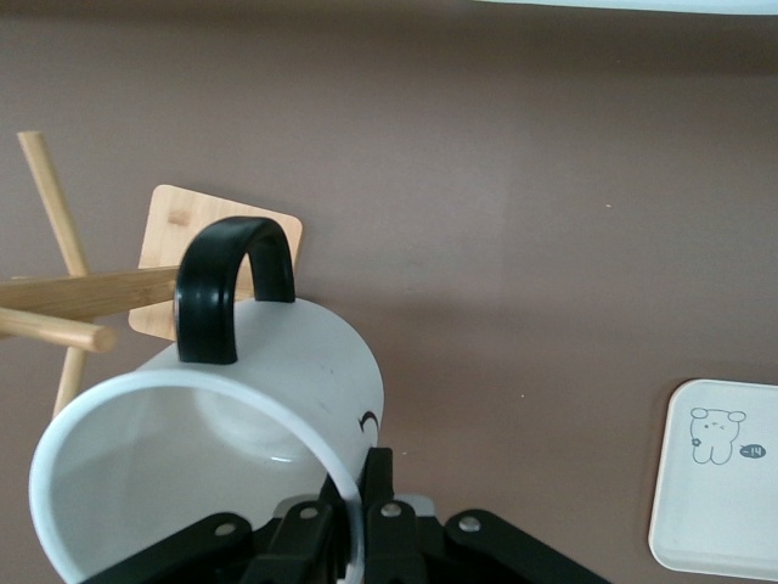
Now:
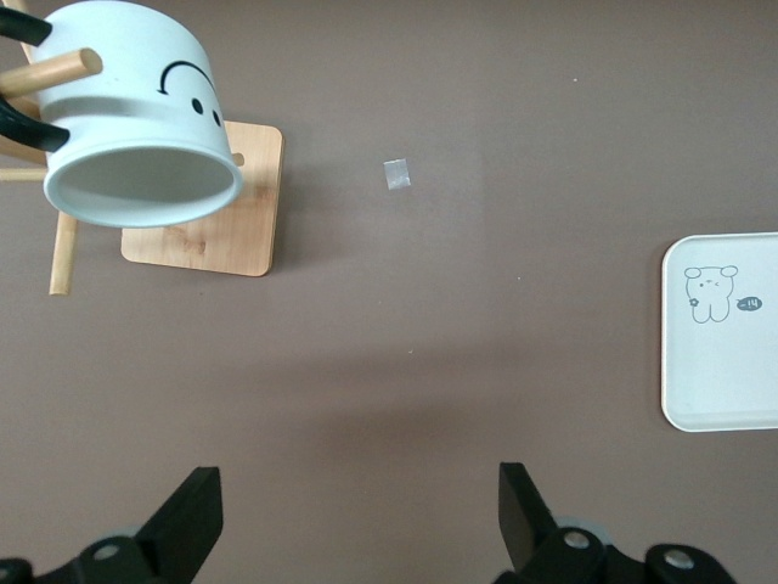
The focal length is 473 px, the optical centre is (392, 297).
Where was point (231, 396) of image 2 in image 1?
hidden
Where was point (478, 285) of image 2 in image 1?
[481, 398]
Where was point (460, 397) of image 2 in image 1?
[447, 503]
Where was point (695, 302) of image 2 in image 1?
[698, 442]
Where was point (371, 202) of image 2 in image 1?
[384, 303]
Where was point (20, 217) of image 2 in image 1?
[33, 271]
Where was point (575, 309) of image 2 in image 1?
[575, 434]
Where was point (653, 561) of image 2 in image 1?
on the gripper
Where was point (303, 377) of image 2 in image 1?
hidden
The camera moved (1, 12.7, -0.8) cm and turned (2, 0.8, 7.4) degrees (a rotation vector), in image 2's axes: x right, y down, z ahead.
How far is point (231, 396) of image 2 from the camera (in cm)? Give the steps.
In image 1: hidden, so can't triangulate
Estimated depth ≈ 52.2 cm
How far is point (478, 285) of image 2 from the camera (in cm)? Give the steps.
In image 1: (481, 398)
Lens distortion: small
With the camera's turn undone = (481, 398) rotated by (-2, -0.8, -7.4) degrees = (488, 403)
Parallax in y = 403 − 285 = 118 px
Pixels from centre = 403 − 297 = 106 px
Depth = (focal length × move down − pixels from centre × move ahead) ÷ parallax = (473 × 12.7 − 106 × (-0.8)) ÷ 118 = (6007.1 − (-84.8)) ÷ 118 = 6091.9 ÷ 118 = 51.6 cm
